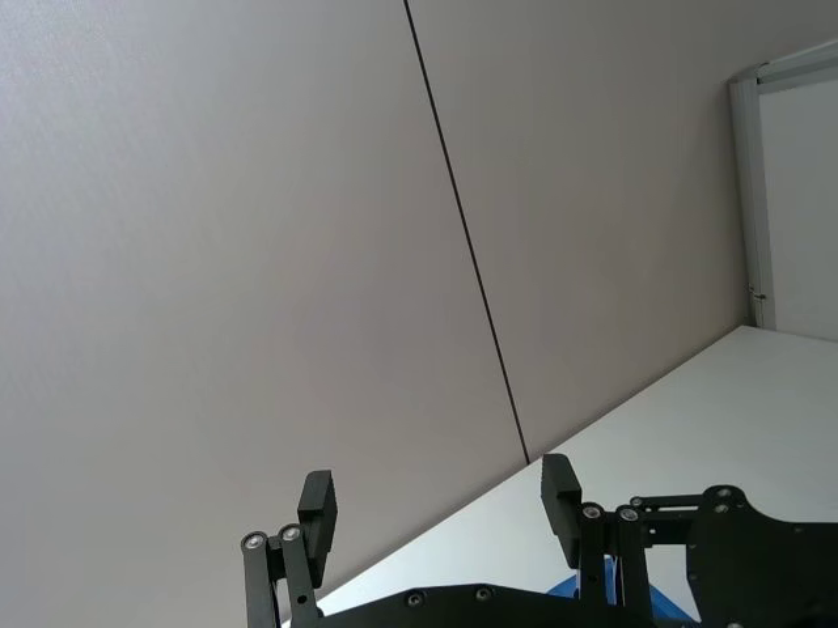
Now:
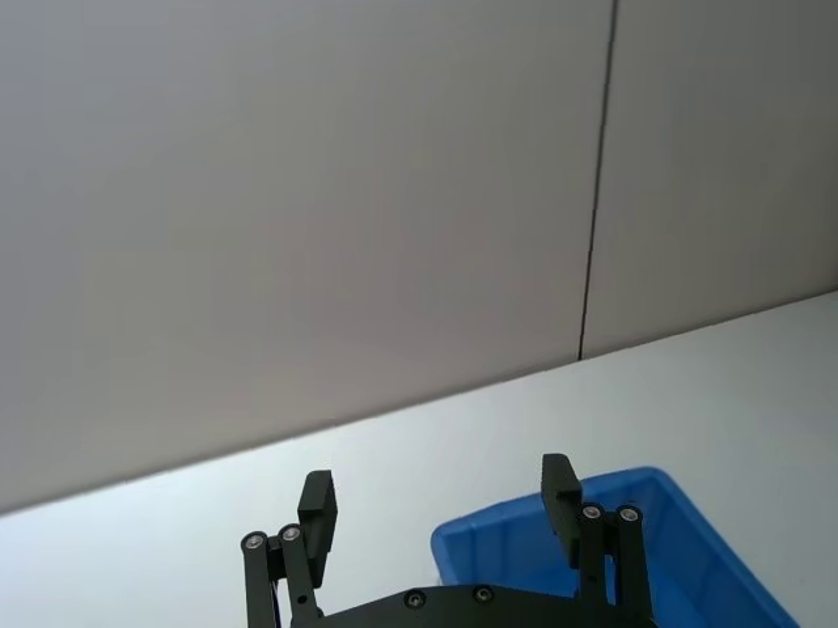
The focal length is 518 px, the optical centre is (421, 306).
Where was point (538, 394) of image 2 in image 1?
[497, 512]
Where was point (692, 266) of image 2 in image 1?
[598, 347]
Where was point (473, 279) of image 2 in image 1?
[401, 420]
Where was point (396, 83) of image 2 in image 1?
[279, 273]
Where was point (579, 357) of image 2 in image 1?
[527, 460]
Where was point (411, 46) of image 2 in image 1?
[284, 241]
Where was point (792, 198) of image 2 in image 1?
[659, 266]
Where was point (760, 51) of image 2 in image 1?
[580, 165]
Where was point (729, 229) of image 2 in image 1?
[618, 306]
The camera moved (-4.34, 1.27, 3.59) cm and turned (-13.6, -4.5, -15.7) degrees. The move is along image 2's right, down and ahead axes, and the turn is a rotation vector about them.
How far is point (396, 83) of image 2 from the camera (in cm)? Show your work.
In image 1: (279, 273)
Lens distortion: small
With the camera's turn undone = (279, 273) rotated by (13.6, 4.5, 15.7) degrees = (347, 115)
Shift in x = 347 − 396 = -49 px
Pixels from centre = 347 − 421 = -74 px
Depth = (focal length × move right − pixels from centre × move ahead) ÷ shift = (518 × (-4.34) − (-74) × 3.59) ÷ (-49) = (-2248.12 − (-265.66)) ÷ (-49) = -1982.46 ÷ (-49) = 40.5 cm
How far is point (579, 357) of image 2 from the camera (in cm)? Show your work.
In image 1: (527, 460)
Lens distortion: small
With the camera's turn undone = (527, 460) rotated by (13.6, 4.5, 15.7) degrees = (536, 363)
Shift in x = 536 − 579 = -43 px
Pixels from centre = 536 − 421 = 115 px
Depth = (focal length × move right − pixels from centre × move ahead) ÷ shift = (518 × (-4.34) − 115 × 3.59) ÷ (-43) = (-2248.12 − 412.85) ÷ (-43) = -2660.97 ÷ (-43) = 61.9 cm
